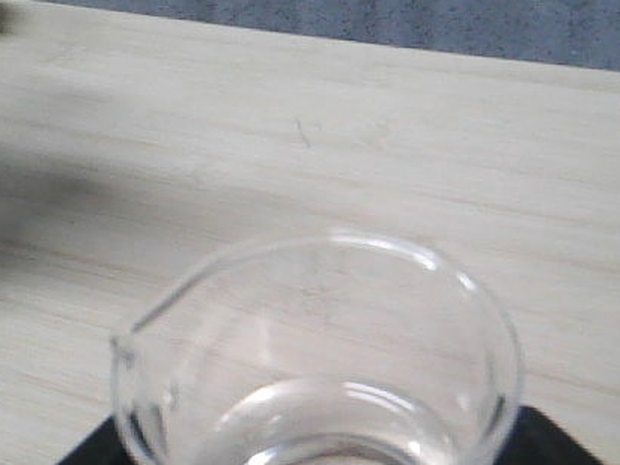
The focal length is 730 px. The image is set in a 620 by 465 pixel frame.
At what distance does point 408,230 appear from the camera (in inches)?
8.21

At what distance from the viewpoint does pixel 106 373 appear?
17.1cm

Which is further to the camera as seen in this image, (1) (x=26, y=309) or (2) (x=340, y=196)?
(2) (x=340, y=196)

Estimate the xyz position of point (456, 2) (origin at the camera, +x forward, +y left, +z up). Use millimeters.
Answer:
(395, -78, 122)

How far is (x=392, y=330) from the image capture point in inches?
6.50

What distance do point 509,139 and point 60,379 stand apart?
15.8cm

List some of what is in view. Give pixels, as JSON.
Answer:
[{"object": "small glass beaker", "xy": [318, 441]}]

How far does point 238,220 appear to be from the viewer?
0.712 ft

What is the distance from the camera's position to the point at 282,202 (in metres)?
0.224

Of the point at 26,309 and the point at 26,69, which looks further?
the point at 26,69

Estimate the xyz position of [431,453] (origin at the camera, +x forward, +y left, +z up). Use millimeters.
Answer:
(138, -23, -42)

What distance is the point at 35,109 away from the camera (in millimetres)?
280

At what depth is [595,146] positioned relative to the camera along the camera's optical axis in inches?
9.37

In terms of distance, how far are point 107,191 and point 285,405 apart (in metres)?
0.117

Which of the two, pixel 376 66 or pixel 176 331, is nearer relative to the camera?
pixel 176 331

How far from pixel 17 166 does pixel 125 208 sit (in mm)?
48

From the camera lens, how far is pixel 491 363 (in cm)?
16.1

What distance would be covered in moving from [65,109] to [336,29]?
152mm
